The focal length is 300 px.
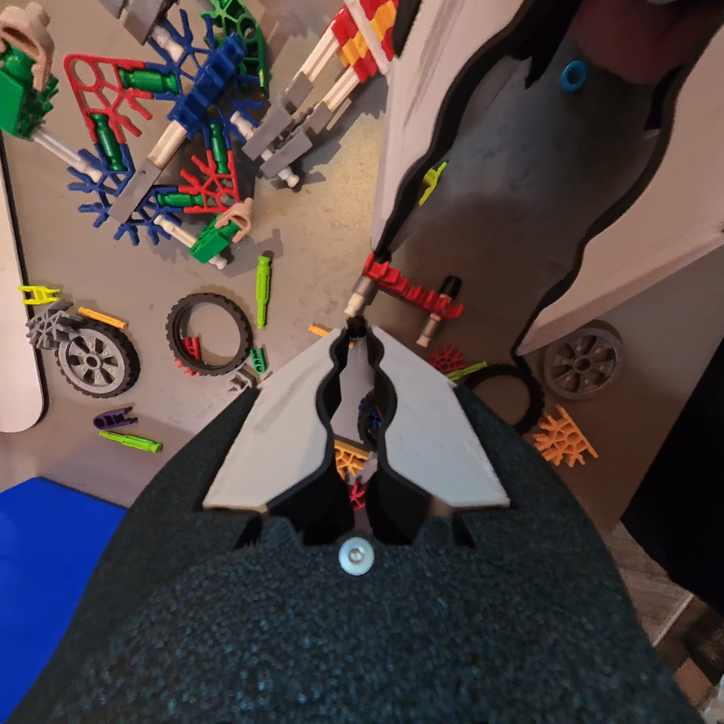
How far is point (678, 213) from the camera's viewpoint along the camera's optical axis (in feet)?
0.230

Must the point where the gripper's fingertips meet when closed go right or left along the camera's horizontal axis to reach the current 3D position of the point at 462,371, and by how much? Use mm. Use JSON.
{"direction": "right", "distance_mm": 53}

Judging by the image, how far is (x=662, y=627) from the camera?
1435 millimetres

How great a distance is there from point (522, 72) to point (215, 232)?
5.78 inches

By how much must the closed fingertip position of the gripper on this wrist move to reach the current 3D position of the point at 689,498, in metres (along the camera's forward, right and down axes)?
(0.015, 0.180, 0.091)

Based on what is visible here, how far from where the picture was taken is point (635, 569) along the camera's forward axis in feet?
4.447

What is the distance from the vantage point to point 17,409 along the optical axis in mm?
189

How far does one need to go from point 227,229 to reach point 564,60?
15.7 cm

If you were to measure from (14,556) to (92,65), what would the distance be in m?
0.229

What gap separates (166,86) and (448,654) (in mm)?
175

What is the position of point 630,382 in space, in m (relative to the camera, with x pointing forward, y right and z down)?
(0.162, 0.143, 0.011)

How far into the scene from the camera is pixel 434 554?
0.051m

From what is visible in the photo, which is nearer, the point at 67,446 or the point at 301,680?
the point at 301,680

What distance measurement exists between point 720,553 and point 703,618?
6.907ft

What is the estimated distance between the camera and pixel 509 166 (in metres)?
0.139

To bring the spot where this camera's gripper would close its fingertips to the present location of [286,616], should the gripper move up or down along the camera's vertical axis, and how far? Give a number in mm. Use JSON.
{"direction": "down", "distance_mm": 53}

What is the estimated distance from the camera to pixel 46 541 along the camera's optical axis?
173 mm

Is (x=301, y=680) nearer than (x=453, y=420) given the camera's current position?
Yes

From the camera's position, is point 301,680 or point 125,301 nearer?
point 301,680

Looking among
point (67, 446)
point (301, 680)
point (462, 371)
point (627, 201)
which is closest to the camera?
point (301, 680)

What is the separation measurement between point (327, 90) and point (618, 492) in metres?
0.264

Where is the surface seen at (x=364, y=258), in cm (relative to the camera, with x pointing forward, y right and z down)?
(15.4, 0.1, -5.3)

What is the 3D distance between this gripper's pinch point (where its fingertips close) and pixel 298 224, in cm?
6.2

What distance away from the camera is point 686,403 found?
6.68 inches

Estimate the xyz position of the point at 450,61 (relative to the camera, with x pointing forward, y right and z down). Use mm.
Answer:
(82, 24, -81)

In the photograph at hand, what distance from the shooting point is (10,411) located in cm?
18.9

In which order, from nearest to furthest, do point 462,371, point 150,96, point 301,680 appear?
1. point 301,680
2. point 150,96
3. point 462,371
